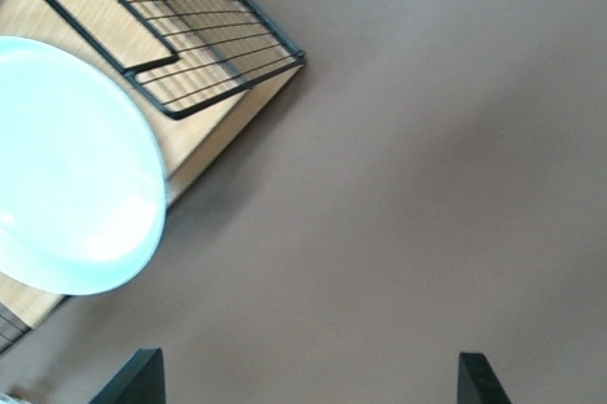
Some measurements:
How far to the side of the end effector does the plate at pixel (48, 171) lie (metres)? Leave out the unit. Positive means right. -0.202
How far must you still advance to be level with the plate (metres)? Leave out the unit. 0.199
